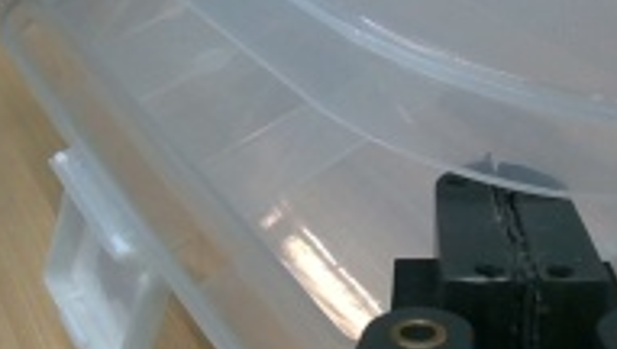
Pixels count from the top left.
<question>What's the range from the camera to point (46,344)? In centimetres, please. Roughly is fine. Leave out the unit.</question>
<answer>33</answer>
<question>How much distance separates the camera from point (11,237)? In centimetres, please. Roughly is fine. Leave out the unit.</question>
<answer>39</answer>
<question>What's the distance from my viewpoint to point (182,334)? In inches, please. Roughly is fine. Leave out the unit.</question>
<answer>12</answer>
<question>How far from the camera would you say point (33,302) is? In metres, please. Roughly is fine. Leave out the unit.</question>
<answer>0.35</answer>
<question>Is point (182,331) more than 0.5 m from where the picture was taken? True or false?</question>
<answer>false</answer>
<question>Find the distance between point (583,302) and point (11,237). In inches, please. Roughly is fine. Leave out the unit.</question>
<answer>14</answer>
